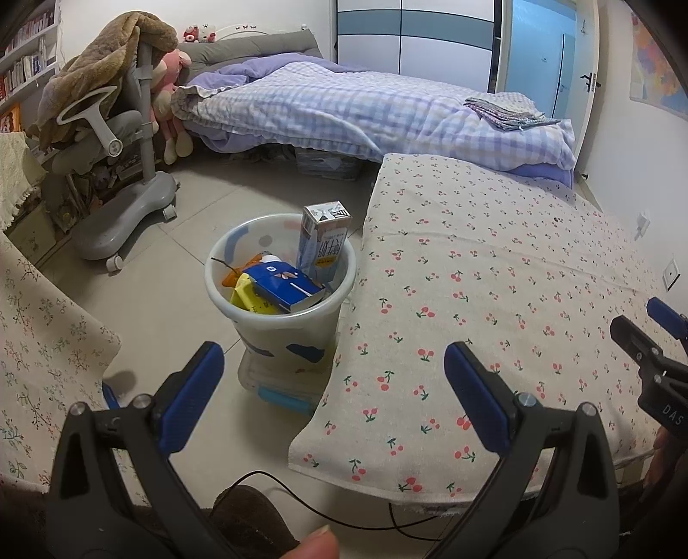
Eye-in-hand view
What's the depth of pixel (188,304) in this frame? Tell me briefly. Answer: Pixel (188,304) sits about 63.9 cm away.
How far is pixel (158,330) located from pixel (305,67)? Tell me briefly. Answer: 143.4 cm
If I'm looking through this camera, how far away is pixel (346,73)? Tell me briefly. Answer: 146.4 cm from the camera.
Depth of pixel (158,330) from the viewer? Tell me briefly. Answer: Looks like 57.5 cm.
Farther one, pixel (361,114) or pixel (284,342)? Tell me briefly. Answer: The farther one is pixel (361,114).
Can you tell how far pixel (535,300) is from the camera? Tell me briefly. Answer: About 24.3 cm.
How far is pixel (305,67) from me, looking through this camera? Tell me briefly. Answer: It's 114.2 cm away.
